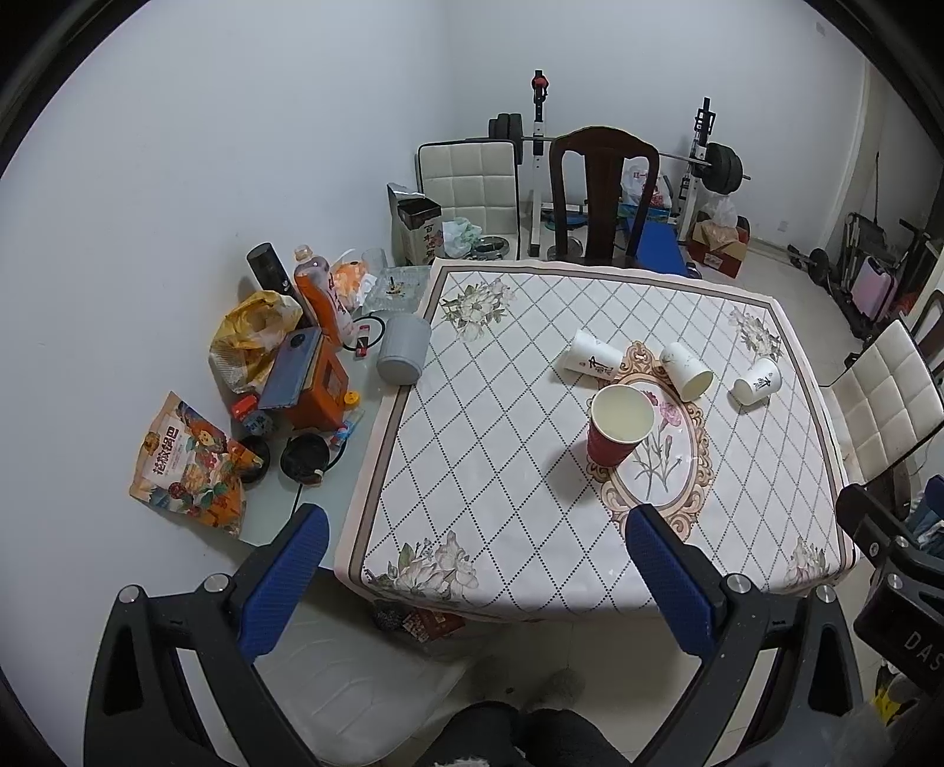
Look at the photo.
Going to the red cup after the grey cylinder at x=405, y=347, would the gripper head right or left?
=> right
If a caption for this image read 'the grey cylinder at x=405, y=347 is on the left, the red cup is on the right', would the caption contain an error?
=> no
